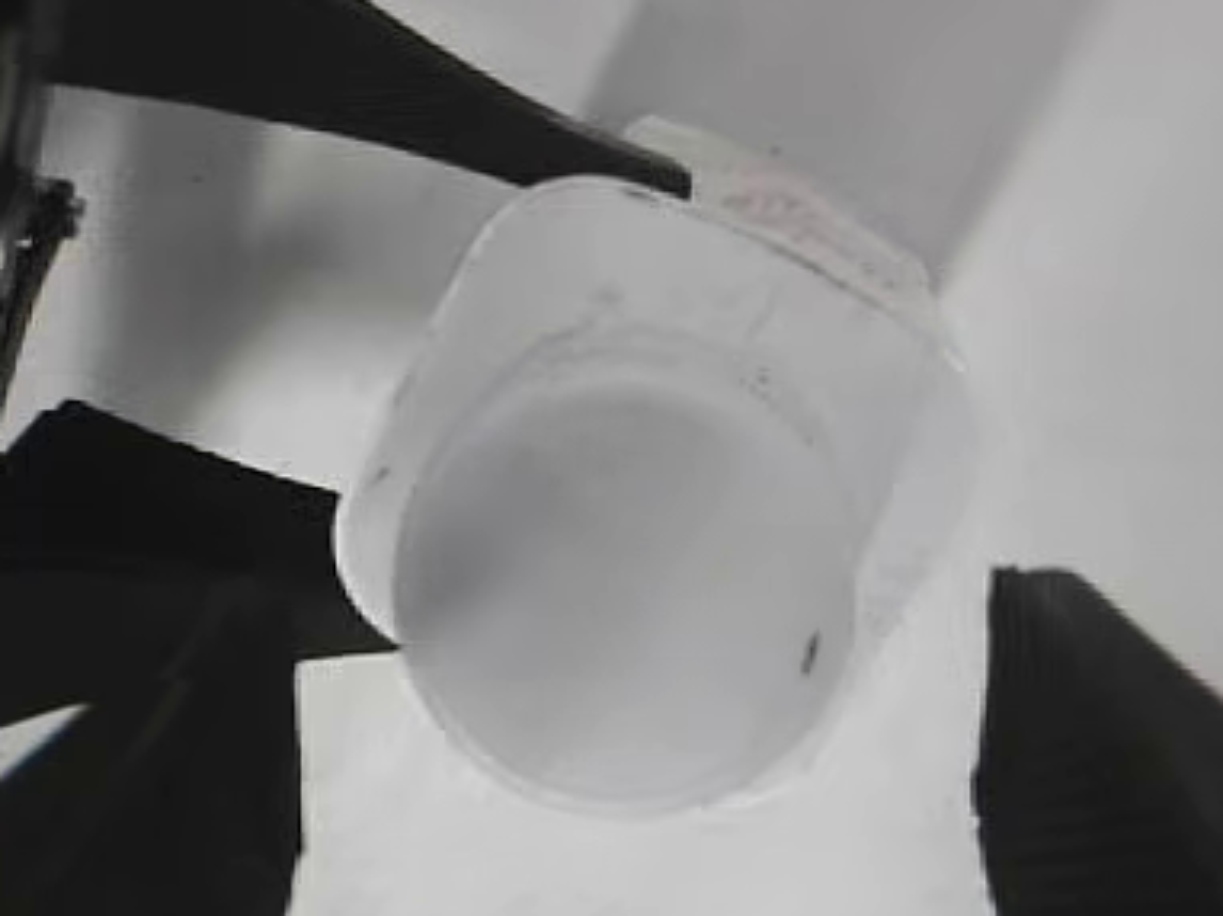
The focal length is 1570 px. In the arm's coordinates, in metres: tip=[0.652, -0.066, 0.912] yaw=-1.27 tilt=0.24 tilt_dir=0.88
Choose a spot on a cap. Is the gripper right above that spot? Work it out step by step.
Cap: pixel (616, 581)
Where the gripper would land: (656, 640)
Gap right in the picture ≈ -0.004 m
Gap up in the picture ≈ 0.005 m
Picture right, in the arm's axes = (cos(yaw), sin(yaw)) = (cos(-1.27), sin(-1.27)) = (0.296, -0.955)
Picture up, in the arm's axes = (-sin(yaw), cos(yaw)) = (0.955, 0.296)
Move = gap right · picture right + gap up · picture up = -0.004 · (0.296, -0.955) + 0.005 · (0.955, 0.296) = (0.004, 0.005) m
Target = tip + move = (0.652, -0.066) + (0.004, 0.005) = (0.656, -0.061) m
Length of the move = √(0.004² + 0.005²) = 0.006 m
Lined up (within 0.02 m)? 0.006 < 0.02, so yes
